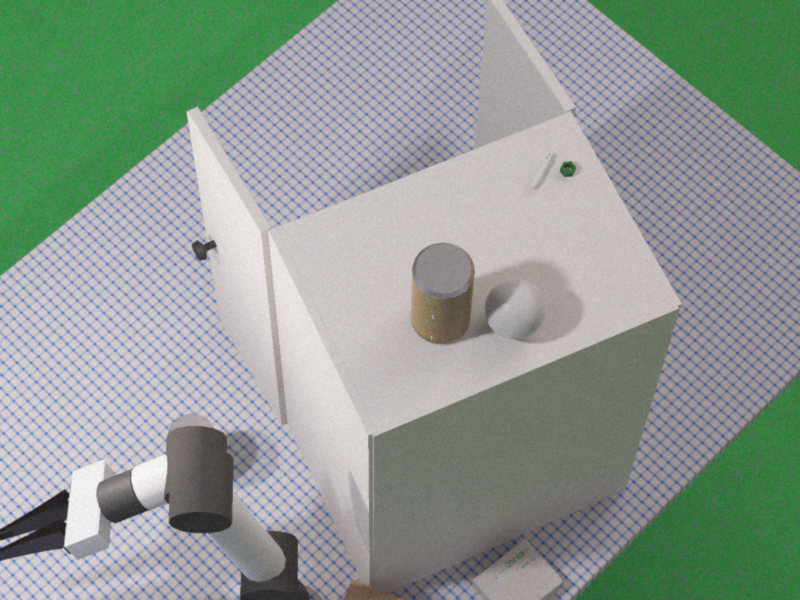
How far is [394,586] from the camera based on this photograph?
8.917ft

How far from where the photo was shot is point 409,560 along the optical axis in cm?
265.1

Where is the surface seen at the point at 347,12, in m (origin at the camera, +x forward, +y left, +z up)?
(3.134, 0.079, 0.434)

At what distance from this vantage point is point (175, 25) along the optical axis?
156.77 inches

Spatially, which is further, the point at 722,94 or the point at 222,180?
the point at 722,94

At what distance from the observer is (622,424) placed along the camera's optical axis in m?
2.556

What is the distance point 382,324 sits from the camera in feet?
7.492

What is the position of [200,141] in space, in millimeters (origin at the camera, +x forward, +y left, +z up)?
(2411, 232, 184)

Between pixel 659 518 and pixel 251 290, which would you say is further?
pixel 659 518

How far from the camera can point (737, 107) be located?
3.913 meters

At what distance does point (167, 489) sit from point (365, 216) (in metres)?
0.386

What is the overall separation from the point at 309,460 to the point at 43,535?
0.453m

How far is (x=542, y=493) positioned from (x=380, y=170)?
0.603 m

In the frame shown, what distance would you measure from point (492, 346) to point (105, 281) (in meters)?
0.840

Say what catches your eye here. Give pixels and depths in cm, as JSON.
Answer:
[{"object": "ball", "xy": [515, 309], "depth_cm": 222.3}, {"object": "plug", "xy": [541, 171], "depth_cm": 236.1}]

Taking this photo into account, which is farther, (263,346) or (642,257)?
(263,346)

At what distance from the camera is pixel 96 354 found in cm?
288.0

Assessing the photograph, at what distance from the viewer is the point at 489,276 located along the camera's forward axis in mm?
2311
